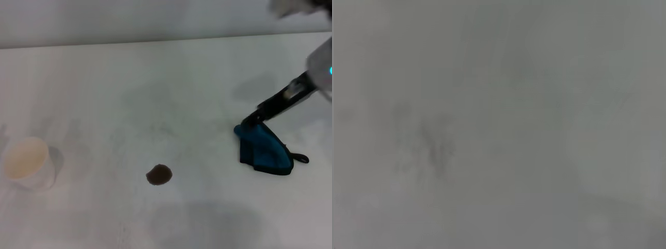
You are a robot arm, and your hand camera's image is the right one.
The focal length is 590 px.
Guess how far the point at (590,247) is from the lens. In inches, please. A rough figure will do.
12
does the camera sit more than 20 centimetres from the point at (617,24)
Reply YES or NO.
YES
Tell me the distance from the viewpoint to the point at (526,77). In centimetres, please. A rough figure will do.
32
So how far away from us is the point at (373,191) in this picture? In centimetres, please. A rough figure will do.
32
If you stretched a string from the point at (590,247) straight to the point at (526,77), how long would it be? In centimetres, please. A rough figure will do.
10
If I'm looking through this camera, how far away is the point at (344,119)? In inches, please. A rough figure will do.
13
